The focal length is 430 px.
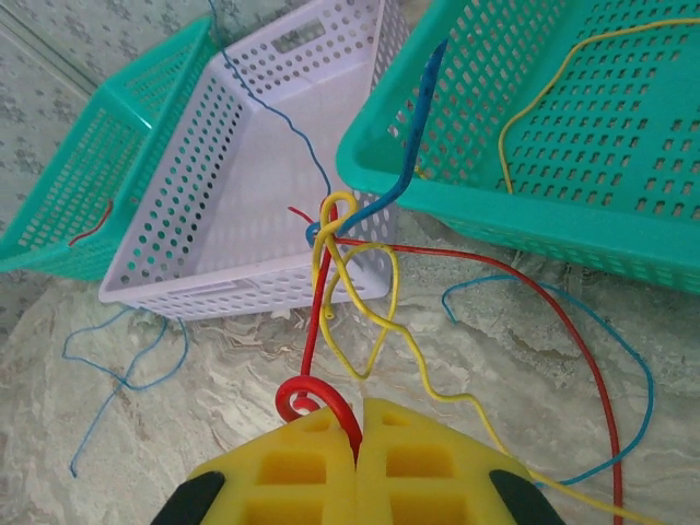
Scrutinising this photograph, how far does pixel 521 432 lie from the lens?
22.7 centimetres

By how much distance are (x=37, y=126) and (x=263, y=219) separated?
1.834 feet

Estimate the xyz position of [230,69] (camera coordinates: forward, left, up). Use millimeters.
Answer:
(528, 151, 241)

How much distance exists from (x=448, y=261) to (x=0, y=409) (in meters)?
0.588

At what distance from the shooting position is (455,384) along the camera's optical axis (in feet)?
0.843

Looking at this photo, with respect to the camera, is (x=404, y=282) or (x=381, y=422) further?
(x=404, y=282)

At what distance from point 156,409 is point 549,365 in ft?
1.082

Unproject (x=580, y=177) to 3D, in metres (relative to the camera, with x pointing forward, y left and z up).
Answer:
(0.278, -0.150, 0.056)

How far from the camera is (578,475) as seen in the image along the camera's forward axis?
8.06 inches

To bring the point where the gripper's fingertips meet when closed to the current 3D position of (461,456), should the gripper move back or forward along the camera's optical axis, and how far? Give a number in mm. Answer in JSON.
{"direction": "back", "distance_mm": 26}

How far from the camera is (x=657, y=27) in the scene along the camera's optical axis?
0.305 metres

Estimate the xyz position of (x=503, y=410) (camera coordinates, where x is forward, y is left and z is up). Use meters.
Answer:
(0.236, -0.085, -0.082)

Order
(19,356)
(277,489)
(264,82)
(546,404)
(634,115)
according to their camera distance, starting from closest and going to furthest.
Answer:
1. (277,489)
2. (546,404)
3. (634,115)
4. (264,82)
5. (19,356)

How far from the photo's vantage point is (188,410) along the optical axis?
36.2cm

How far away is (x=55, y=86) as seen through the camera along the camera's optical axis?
74.5 centimetres

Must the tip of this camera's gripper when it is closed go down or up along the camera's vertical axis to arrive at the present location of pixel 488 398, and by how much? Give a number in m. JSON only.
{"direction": "down", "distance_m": 0.042}

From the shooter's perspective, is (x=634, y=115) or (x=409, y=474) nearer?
(x=409, y=474)

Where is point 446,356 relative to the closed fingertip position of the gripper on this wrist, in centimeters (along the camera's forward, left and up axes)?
(17.6, -5.9, -2.3)

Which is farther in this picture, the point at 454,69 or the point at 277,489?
the point at 454,69

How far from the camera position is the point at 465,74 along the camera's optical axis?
30.6 cm

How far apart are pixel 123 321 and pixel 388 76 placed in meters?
0.404

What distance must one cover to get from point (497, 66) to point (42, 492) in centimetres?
55.5

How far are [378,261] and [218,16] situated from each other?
0.505 m

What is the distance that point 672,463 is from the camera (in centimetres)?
19.0

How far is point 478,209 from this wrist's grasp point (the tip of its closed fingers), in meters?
0.118

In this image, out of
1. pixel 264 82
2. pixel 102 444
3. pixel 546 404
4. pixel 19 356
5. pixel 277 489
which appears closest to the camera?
pixel 277 489

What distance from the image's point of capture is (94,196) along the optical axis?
2.014 feet
